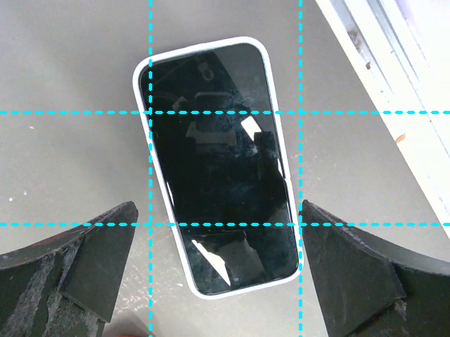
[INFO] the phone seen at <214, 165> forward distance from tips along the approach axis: 2.8cm.
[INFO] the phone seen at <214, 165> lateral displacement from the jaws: Left: 0.2cm.
